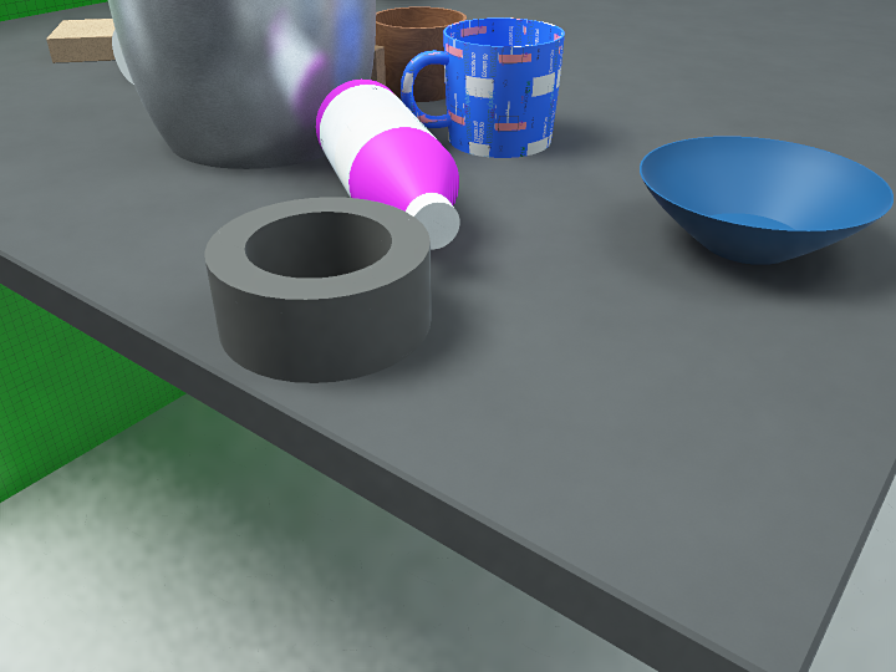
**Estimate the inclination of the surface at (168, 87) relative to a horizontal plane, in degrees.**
82 degrees

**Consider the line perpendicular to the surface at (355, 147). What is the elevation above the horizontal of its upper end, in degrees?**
38 degrees

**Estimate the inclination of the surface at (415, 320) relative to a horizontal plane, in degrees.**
90 degrees

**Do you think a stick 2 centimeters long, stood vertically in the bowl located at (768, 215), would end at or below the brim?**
Yes

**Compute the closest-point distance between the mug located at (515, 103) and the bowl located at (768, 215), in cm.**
12 centimeters

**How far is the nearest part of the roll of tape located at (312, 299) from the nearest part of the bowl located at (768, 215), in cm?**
15 centimeters

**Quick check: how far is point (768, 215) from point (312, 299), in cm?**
33 centimeters

